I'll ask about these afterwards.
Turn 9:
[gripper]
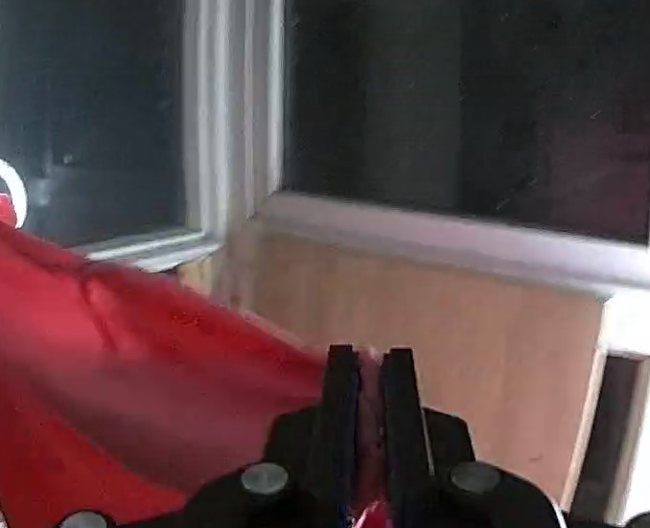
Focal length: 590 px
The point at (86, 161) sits 33.0 inches from the camera.
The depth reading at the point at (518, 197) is 28.8 inches.
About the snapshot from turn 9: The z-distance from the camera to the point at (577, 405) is 24.2 inches.
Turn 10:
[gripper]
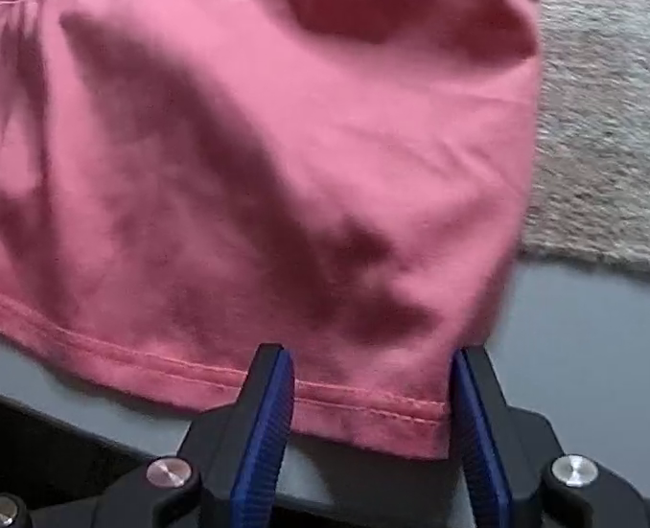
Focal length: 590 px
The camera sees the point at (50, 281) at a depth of 6.4 inches.
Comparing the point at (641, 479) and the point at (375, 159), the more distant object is the point at (375, 159).
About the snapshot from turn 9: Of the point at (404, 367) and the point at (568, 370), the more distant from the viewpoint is the point at (568, 370).
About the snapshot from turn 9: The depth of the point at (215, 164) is 37.4 inches.
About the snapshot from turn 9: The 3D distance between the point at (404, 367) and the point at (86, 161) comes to 32.7 inches.
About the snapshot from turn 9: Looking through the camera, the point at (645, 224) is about 24.8 inches away.
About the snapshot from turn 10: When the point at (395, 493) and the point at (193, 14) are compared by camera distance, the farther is the point at (193, 14).
